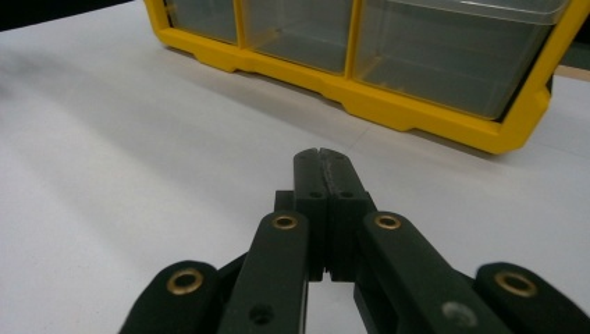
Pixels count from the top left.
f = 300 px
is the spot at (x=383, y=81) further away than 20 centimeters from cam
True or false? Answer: True
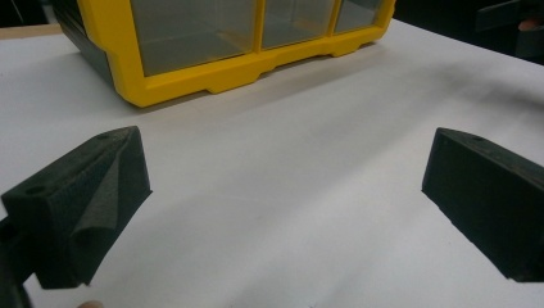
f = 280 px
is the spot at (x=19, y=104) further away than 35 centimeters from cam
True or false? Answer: False
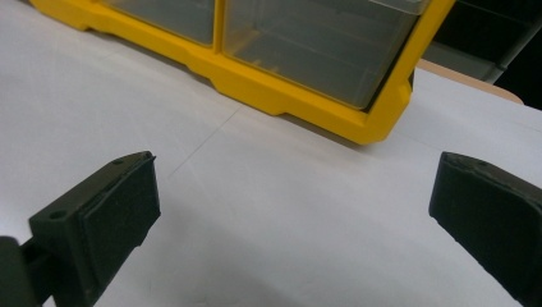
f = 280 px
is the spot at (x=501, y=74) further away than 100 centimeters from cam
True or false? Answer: True
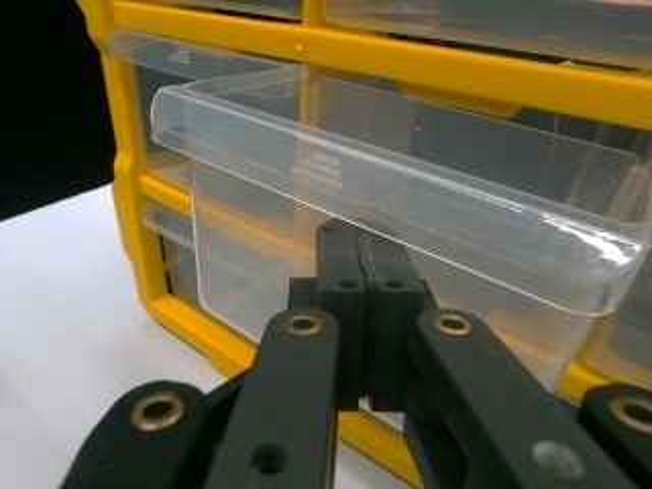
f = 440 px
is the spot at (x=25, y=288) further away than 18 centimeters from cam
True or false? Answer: True
